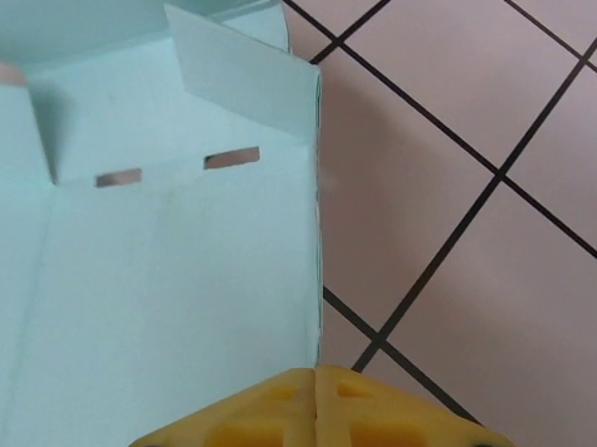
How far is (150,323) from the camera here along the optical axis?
0.15 metres

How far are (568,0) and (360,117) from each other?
16.4cm

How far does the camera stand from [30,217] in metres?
0.17

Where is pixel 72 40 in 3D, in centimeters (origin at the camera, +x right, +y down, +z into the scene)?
(-7.2, -5.8, 15.6)

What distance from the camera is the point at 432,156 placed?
0.23 m

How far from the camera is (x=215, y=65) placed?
14.1 centimetres

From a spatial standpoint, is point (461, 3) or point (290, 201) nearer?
point (290, 201)

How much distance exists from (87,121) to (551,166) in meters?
0.21

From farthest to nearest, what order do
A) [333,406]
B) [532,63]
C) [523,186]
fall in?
[532,63], [523,186], [333,406]

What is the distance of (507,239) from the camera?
21.8cm

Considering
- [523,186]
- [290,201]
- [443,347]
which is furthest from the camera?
[523,186]

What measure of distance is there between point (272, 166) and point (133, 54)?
61 mm

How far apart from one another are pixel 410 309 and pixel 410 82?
111mm

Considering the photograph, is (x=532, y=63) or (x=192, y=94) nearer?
(x=192, y=94)

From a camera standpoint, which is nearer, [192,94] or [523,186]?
[192,94]

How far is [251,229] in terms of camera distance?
149mm

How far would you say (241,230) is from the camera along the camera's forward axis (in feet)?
0.49

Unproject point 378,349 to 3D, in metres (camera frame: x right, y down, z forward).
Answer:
(0.031, 0.048, 0.189)

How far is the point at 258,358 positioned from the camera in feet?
0.45

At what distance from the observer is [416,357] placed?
19.1 cm

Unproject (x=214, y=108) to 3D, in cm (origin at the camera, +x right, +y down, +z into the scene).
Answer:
(-2.7, -3.7, 16.1)

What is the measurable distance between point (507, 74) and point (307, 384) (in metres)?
0.23

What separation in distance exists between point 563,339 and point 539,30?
169mm
